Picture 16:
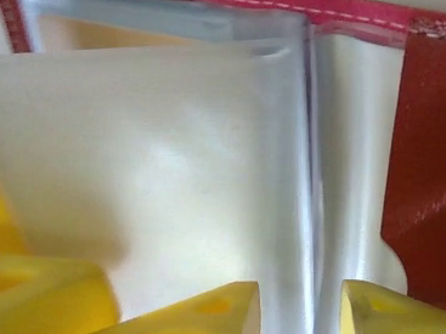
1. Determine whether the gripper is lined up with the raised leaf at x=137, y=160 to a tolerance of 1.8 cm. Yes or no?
No.
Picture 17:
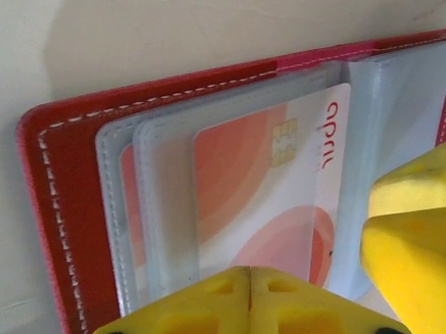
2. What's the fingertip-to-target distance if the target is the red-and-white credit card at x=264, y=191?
About 2 cm.
